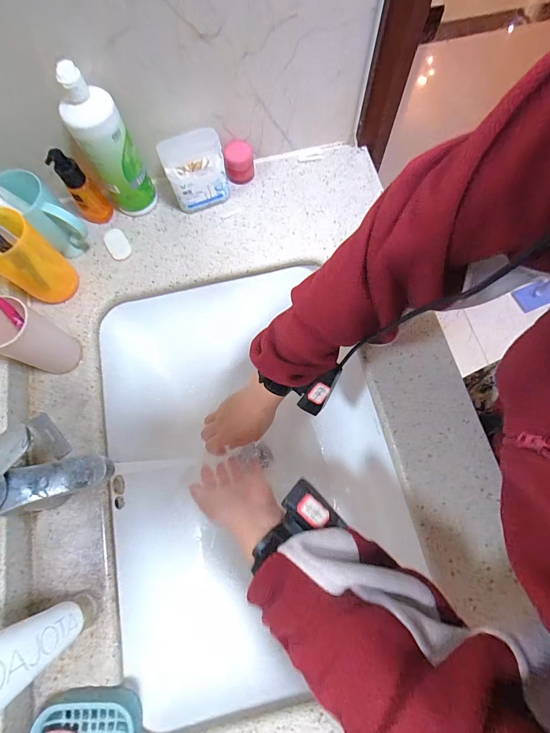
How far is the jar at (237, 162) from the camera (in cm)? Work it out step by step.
Edge pixels: (236, 139), (242, 184)
True span ≈ 7.6 cm
Apparent span = √((242 − 236)² + (184 − 139)²) = 45 px
Focal length ≈ 330 px
Distance from the camera = focal length × true span ÷ apparent span = 330 × 7.6 ÷ 45 = 55.7 cm
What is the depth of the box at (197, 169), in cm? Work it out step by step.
Edge pixels: (184, 133), (209, 207)
True span ≈ 12.1 cm
Apparent span = √((209 − 184)² + (207 − 133)²) = 78 px
Distance from the camera = focal length × true span ÷ apparent span = 330 × 12.1 ÷ 78 = 51.2 cm
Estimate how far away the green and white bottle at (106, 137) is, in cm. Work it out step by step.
Edge pixels: (59, 61), (146, 213)
True span ≈ 24.4 cm
Apparent span = √((146 − 59)² + (213 − 61)²) = 175 px
Distance from the camera = focal length × true span ÷ apparent span = 330 × 24.4 ÷ 175 = 46.0 cm
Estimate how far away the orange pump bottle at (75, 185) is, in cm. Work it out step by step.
Edge pixels: (49, 149), (108, 222)
True span ≈ 14.0 cm
Apparent span = √((108 − 49)² + (222 − 149)²) = 94 px
Distance from the camera = focal length × true span ÷ apparent span = 330 × 14.0 ÷ 94 = 49.1 cm
